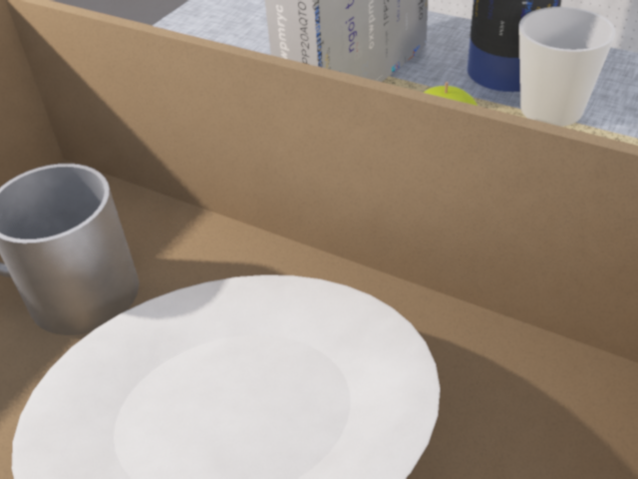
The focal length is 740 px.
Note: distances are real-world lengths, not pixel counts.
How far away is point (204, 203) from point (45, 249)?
0.179 meters

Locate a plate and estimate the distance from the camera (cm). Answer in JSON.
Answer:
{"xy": [236, 389], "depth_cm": 45.7}

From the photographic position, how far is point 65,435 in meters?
0.426

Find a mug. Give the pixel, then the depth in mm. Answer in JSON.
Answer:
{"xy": [65, 264], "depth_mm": 512}

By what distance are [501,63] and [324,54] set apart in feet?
0.640

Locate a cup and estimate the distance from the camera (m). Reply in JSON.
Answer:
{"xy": [561, 71], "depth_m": 0.669}

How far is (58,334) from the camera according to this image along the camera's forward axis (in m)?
0.560

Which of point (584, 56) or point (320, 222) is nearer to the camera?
point (320, 222)

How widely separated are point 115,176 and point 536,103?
0.410m

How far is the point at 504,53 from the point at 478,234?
310mm

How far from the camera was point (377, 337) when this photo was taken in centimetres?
47.2

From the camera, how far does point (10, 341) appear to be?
55.8 cm

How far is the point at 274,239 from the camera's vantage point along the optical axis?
2.046ft

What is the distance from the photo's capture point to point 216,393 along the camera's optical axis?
0.455m

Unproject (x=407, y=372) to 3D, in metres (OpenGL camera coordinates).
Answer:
(0.053, -0.079, -0.438)

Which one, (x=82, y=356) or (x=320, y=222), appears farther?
(x=320, y=222)

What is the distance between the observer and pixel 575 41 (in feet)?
2.372

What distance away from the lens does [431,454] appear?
469 mm

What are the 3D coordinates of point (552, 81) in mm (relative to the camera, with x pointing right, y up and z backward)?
(217, 147, -681)
